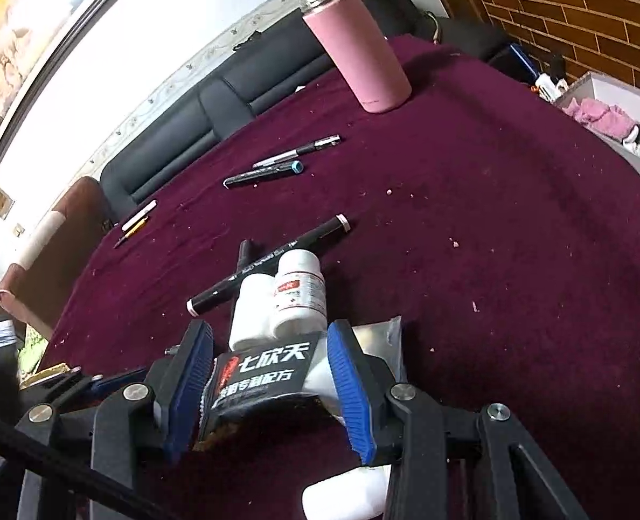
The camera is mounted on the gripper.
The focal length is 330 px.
[request] How much distance separates the camera from pixel <40, 39> in inches? Digits only.
[reply] 38.8
[request] Checking: how far is pixel <338, 133> from pixel <40, 39> in inches? Digits only.
[reply] 75.6
[request] delta depth pixel <127, 207> vs pixel <448, 254> in inches? Digits only.
[reply] 53.7
[request] Is pixel <338, 133> more remote from the camera than pixel <257, 449>? Reply YES or NO.
[reply] YES
